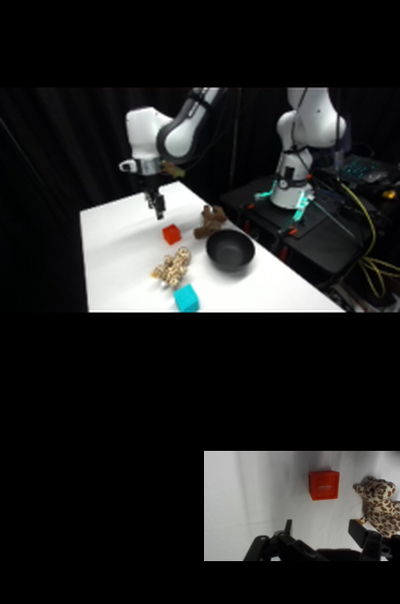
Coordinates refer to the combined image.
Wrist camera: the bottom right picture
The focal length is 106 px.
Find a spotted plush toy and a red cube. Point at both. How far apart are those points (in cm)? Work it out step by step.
Spotted plush toy: pixel (379, 504), depth ~ 24.2 cm
Red cube: pixel (324, 485), depth ~ 21.6 cm
Gap in the image plane ~ 13.7 cm
Depth gap = 24.2 - 21.6 = 2.6 cm
Distance = sqrt(gap in the image plane**2 + depth gap**2) = sqrt(13.7**2 + 2.6**2) = 13.9 cm
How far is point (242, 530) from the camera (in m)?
0.307
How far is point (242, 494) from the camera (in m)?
0.268
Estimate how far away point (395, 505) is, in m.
0.247
